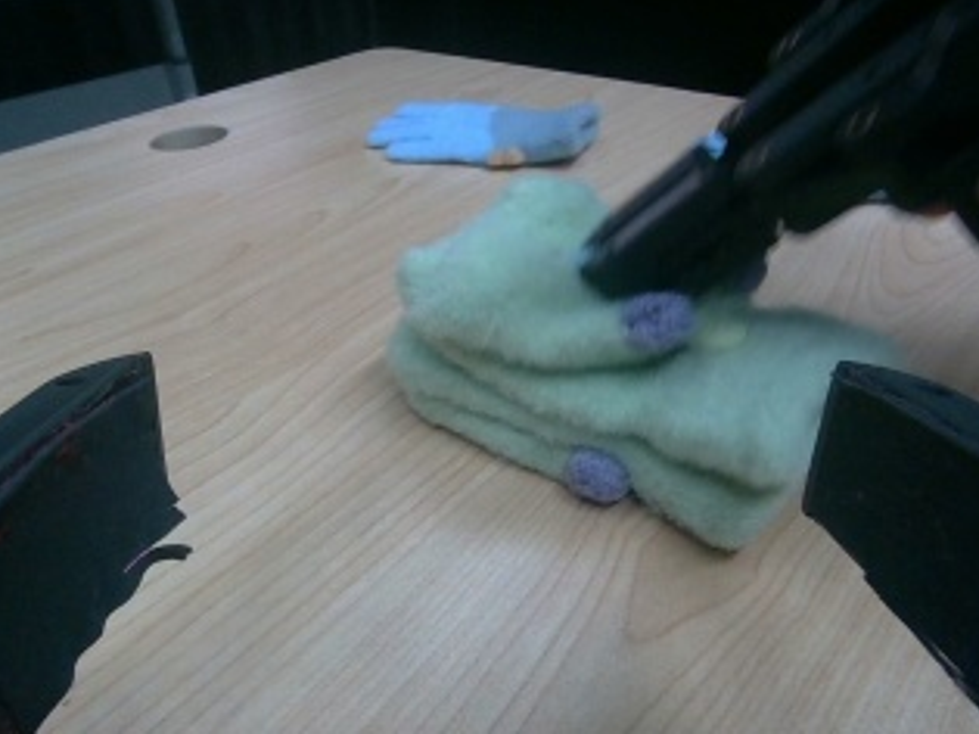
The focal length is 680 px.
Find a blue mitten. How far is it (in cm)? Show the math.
Pixel: (433, 132)
Opposite edges: (371, 135), (595, 135)
Span in pixels = 595 − 371 = 224 px
Real span ≈ 12.7 cm
Distance from the camera = focal length × real span ÷ span in pixels = 680 × 12.7 ÷ 224 = 38.6 cm
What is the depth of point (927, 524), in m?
0.074
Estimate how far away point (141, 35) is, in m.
1.691
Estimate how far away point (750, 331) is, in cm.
16.8
